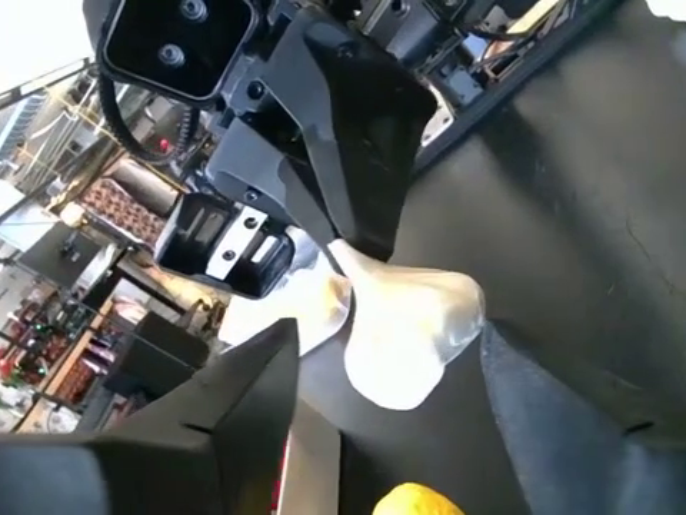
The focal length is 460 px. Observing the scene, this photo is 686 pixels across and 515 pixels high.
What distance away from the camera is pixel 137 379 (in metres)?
3.092

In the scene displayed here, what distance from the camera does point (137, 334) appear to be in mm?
3226

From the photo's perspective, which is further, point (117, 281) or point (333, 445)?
point (117, 281)

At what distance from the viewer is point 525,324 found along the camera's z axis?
11.99 inches

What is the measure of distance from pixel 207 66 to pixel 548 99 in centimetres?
38.5

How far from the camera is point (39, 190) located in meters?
4.451

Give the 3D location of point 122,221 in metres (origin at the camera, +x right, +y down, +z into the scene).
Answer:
(-2.200, -0.363, 4.663)

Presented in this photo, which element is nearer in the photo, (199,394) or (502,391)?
(199,394)

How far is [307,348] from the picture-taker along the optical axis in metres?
0.511

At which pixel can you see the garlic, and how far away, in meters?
(402, 336), 0.099 meters

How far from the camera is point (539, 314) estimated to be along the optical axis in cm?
30.0

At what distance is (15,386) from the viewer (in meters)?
3.041

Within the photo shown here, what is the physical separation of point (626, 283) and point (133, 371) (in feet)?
10.858

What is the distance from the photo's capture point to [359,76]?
0.151m

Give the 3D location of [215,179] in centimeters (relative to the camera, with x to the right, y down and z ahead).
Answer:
(-4.6, -2.8, 16.9)

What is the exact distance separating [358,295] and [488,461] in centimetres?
20.4

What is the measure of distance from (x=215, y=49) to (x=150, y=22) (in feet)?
0.076
